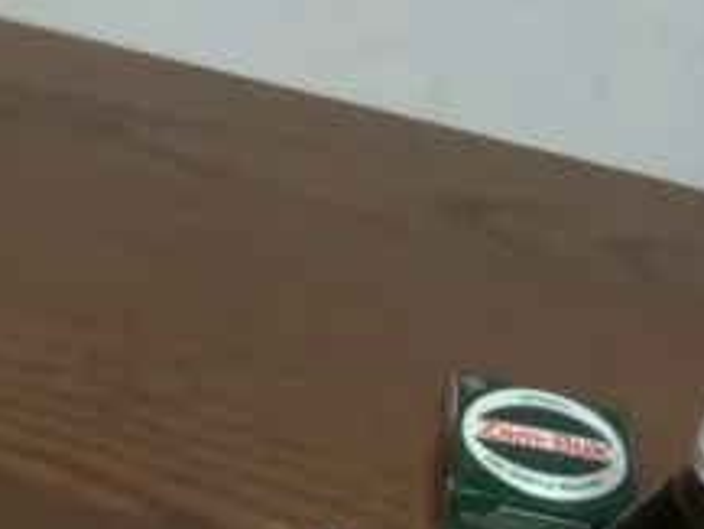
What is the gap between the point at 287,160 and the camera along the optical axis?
0.550 meters

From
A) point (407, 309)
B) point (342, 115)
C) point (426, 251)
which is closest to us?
point (407, 309)

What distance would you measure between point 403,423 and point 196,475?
80 mm

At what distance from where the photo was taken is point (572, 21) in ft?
1.894

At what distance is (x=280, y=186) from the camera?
525 millimetres

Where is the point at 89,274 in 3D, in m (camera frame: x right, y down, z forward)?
(-0.106, 0.004, 0.436)

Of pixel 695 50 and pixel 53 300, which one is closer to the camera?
pixel 53 300

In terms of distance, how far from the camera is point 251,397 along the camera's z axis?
38.4cm

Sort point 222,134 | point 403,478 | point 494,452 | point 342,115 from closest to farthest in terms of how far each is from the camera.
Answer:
1. point 494,452
2. point 403,478
3. point 222,134
4. point 342,115

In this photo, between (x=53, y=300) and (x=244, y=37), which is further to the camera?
(x=244, y=37)

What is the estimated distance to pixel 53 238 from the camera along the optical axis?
45.5 cm

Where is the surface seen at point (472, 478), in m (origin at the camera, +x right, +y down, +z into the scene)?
(0.038, 0.068, 0.329)

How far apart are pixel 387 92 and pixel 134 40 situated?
0.154 m

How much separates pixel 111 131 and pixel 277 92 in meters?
0.113

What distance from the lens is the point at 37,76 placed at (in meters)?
0.591

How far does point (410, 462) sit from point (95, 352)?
0.403 feet

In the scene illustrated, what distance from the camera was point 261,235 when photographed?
0.482 metres

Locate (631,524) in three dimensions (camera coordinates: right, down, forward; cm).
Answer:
(7.1, 6.6, 26.1)

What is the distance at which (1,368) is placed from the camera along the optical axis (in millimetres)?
378

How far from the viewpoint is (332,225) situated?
0.501 meters

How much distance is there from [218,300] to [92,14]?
27.8 centimetres

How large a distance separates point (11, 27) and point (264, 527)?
1.379 feet

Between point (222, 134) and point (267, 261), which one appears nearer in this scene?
point (267, 261)
